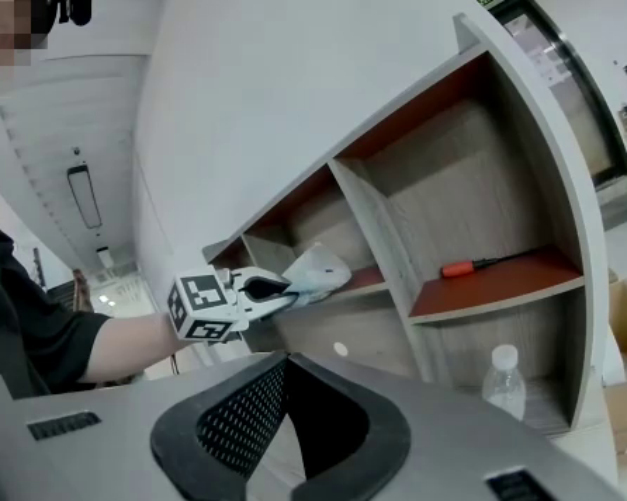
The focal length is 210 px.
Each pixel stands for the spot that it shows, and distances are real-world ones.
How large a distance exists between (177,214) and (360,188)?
1.238 meters

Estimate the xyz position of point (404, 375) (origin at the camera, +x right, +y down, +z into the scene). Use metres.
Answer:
(0.245, 0.330, 0.506)

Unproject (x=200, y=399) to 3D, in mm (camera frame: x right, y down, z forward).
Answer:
(-39, 54, 61)

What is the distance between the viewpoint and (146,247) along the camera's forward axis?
2.254 m

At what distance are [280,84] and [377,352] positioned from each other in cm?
75.3

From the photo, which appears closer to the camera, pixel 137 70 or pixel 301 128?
pixel 301 128

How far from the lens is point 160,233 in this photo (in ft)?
5.111

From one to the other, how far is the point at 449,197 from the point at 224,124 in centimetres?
71.4

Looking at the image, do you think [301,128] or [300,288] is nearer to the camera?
[300,288]

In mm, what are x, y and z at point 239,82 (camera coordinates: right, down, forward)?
(-219, -529, 530)

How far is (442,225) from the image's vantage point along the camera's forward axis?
1.174 feet

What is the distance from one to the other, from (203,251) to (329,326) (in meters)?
0.521

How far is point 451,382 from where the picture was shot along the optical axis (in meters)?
0.412

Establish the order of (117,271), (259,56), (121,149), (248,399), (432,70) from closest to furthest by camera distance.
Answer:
(248,399), (432,70), (259,56), (121,149), (117,271)

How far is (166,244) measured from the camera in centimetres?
153.5

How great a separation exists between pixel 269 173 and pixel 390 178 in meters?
0.349

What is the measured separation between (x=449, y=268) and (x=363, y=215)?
19.7cm

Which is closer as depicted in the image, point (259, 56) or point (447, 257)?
point (447, 257)

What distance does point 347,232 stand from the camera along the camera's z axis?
48.9 centimetres

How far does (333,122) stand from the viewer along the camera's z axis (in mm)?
419

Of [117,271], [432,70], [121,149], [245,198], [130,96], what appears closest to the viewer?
[432,70]

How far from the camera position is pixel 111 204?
2055 millimetres

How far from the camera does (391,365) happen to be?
0.526 meters
